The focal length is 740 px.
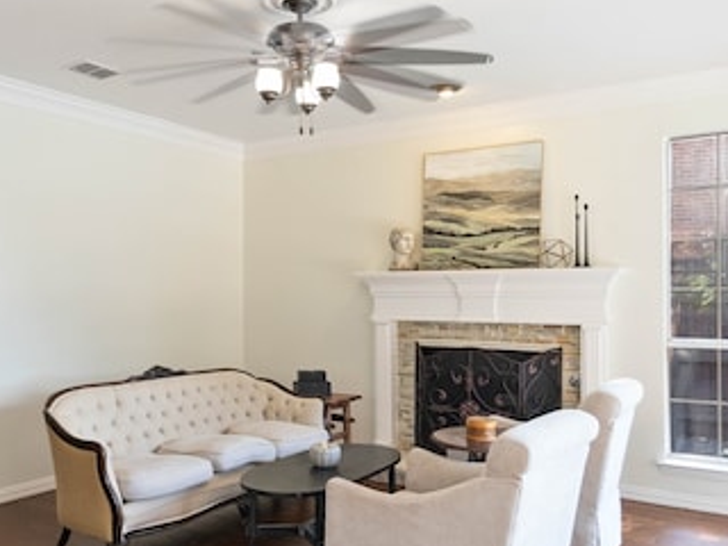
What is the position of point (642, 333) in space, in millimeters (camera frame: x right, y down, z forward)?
(1807, 410, 4954)

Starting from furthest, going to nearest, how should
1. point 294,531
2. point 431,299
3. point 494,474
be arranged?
point 431,299 > point 294,531 > point 494,474

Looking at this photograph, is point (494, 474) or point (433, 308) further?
point (433, 308)

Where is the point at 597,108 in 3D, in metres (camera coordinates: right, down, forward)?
(1.54, -1.08, 5.18)

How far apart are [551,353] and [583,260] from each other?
67 cm

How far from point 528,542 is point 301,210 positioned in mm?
4330

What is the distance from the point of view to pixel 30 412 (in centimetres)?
484

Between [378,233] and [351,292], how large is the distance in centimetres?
54

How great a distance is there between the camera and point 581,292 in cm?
506

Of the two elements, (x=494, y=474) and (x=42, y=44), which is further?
(x=42, y=44)

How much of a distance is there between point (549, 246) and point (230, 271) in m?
2.81

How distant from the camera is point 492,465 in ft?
7.82

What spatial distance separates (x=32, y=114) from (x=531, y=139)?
342 cm

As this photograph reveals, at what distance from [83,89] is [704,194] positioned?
160 inches

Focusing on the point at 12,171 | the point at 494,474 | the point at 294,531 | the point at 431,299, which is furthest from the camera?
the point at 431,299

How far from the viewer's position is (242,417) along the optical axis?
201 inches

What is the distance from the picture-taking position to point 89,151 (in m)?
5.29

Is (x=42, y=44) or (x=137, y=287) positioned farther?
(x=137, y=287)

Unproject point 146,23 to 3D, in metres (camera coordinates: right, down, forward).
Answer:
(-1.09, -1.23, 3.73)

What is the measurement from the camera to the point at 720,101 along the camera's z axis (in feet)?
15.8

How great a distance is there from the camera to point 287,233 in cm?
647

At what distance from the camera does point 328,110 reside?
5553 mm

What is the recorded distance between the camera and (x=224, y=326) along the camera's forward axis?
21.3 feet
